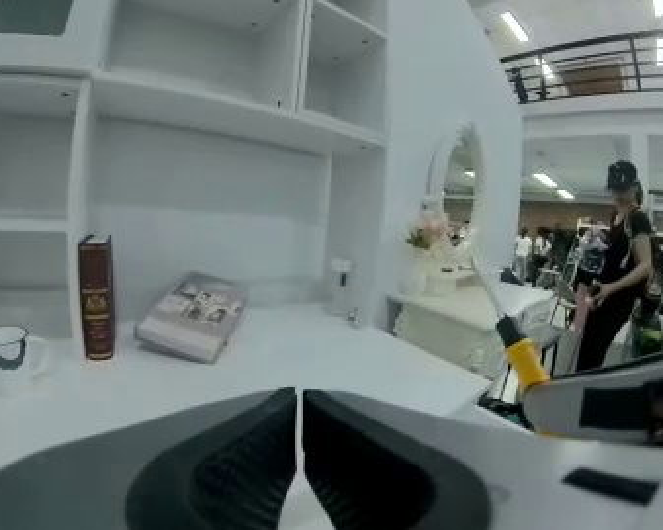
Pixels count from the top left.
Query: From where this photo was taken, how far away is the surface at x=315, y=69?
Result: 87.0 centimetres
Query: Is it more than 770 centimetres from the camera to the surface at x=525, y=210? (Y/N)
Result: N
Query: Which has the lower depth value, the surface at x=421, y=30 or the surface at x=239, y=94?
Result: the surface at x=239, y=94
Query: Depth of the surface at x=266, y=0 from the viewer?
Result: 56.2 centimetres
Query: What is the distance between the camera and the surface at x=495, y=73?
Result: 172.6 centimetres
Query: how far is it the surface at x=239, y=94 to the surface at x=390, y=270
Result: 91.1 centimetres
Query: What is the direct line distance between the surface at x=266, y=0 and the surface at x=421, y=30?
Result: 97.6 centimetres
